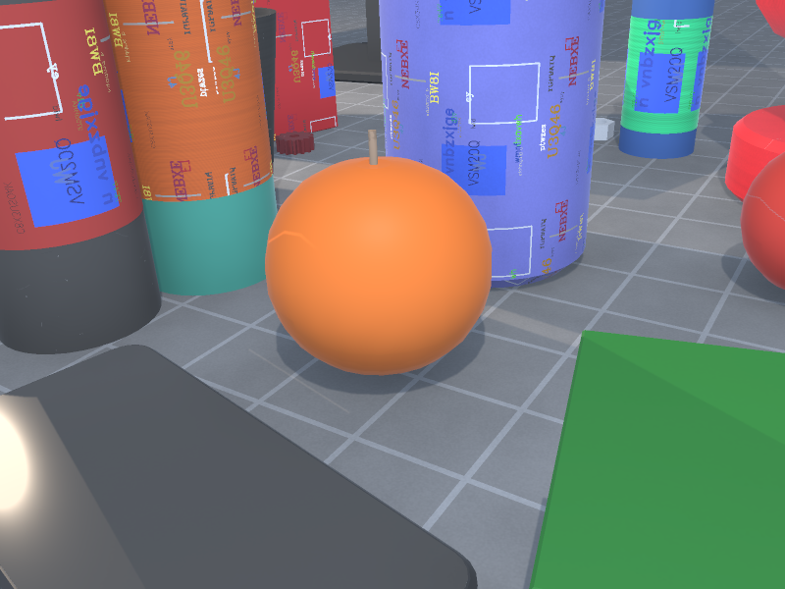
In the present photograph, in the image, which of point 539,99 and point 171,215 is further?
point 171,215

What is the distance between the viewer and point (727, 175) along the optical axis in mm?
386

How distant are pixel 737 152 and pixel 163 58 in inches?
10.71

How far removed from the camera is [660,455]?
0.106 m

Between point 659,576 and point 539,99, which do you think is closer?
point 659,576

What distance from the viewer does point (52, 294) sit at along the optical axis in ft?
0.842

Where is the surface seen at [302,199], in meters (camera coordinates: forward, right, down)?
(0.221, -0.026, -0.028)

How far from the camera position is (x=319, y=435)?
8.59 inches

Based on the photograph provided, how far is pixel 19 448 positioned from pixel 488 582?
130mm

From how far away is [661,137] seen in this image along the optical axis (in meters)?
0.440

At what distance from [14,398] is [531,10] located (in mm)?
204

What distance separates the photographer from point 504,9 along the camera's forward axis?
24.8cm

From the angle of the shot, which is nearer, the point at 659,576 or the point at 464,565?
the point at 659,576

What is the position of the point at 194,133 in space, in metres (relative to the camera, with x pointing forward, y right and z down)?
(0.276, -0.072, -0.059)

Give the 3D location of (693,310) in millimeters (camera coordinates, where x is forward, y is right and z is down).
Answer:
(277, 110, 6)

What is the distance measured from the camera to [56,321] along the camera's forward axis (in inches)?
10.27

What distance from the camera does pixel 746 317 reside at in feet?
0.887

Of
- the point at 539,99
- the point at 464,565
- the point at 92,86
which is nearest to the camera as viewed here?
the point at 464,565

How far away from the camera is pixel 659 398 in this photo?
119 mm

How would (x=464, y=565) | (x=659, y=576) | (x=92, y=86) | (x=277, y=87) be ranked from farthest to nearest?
(x=277, y=87) > (x=92, y=86) > (x=464, y=565) > (x=659, y=576)

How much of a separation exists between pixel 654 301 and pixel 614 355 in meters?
0.165

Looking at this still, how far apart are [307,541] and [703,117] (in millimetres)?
468

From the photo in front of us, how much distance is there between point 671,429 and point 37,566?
13.7 cm
